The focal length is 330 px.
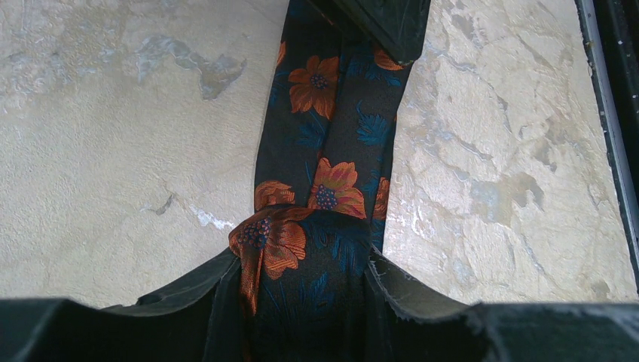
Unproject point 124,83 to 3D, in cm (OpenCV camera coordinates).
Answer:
(-10.6, -5.3, 17.2)

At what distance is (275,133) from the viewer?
17.1 centimetres

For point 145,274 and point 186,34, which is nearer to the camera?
point 145,274

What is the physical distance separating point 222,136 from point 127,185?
0.051 meters

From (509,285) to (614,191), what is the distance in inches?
3.97

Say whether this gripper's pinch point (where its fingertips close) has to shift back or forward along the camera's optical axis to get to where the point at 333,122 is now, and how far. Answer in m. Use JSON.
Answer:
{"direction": "forward", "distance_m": 0.026}

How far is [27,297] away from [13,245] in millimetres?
24

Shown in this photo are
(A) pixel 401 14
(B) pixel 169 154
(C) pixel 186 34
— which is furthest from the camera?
(C) pixel 186 34

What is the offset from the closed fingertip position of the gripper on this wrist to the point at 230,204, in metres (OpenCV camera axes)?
(-0.039, -0.013, 0.011)

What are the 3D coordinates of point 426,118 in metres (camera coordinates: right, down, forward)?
(0.061, -0.038, 0.195)

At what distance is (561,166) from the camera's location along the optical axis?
0.652ft

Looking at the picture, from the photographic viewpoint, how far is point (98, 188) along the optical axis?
0.500 feet

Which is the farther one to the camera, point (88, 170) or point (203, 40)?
point (203, 40)

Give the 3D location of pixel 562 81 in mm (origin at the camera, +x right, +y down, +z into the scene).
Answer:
(165, -69, 223)

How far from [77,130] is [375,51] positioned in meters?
0.160

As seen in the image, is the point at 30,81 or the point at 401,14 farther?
the point at 30,81

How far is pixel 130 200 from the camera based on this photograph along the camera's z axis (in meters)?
0.153

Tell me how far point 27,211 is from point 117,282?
53 millimetres

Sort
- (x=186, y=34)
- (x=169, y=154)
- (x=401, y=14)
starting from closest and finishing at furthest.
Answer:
(x=401, y=14) → (x=169, y=154) → (x=186, y=34)

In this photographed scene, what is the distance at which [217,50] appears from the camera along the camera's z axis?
188 millimetres

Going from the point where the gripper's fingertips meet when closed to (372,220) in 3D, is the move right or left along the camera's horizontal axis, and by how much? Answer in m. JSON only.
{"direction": "right", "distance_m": 0.032}

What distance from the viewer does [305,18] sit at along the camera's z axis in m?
0.196

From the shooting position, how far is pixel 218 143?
169 millimetres

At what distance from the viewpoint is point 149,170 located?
15.9 cm

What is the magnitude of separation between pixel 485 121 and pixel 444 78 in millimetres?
38

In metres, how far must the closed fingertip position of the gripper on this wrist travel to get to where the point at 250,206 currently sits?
0.034

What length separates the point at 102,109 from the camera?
6.52 inches
